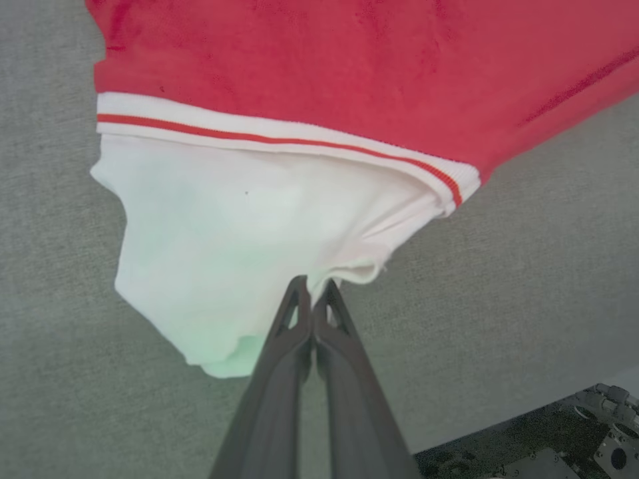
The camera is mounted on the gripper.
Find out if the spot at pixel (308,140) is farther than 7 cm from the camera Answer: Yes
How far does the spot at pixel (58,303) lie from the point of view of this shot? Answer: The depth is 13.8 cm.
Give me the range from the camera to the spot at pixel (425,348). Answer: Around 16.3 cm.
